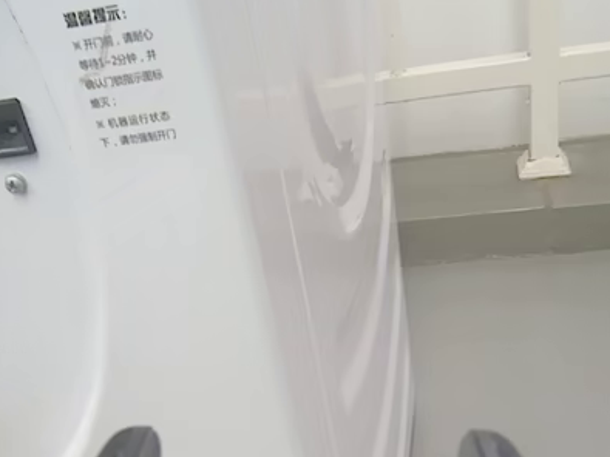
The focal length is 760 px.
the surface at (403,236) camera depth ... 108 centimeters
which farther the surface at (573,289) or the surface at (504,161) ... The surface at (504,161)
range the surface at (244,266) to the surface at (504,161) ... 95 centimeters
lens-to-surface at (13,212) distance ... 31 centimeters
